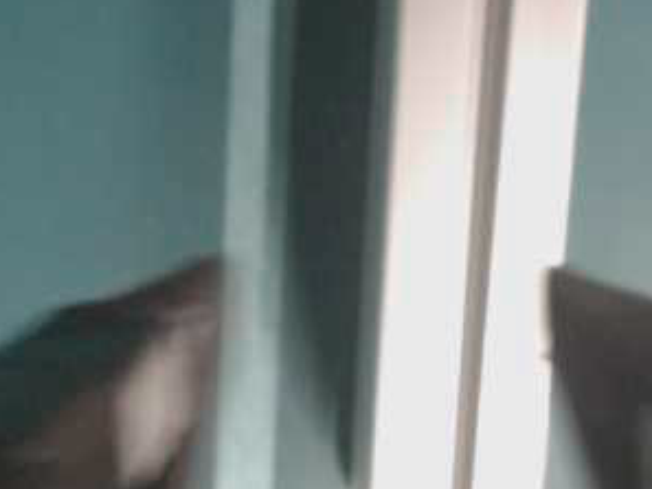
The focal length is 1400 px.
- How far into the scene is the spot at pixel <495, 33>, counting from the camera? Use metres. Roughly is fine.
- 0.24 metres.
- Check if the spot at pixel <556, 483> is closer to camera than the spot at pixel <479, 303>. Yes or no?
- No.
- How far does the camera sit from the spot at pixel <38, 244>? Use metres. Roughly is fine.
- 0.29 metres.
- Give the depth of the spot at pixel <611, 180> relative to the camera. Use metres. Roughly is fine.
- 0.29 metres.
